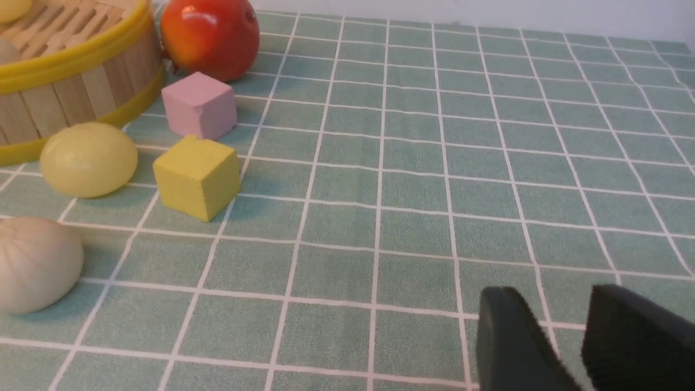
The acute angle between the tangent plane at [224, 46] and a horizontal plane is 90 degrees.
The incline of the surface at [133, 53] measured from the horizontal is 89 degrees.
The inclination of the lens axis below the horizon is 43 degrees.
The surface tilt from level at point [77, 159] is 50 degrees.
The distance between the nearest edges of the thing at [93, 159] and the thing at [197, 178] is 28 millimetres.
